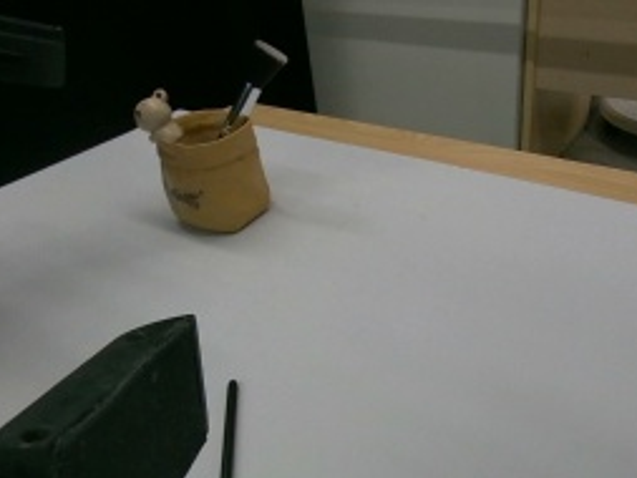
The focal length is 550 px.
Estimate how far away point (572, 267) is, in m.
0.370
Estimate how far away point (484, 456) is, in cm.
26.0
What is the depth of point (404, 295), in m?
0.361
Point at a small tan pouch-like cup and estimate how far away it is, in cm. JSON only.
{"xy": [215, 182], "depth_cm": 41.2}
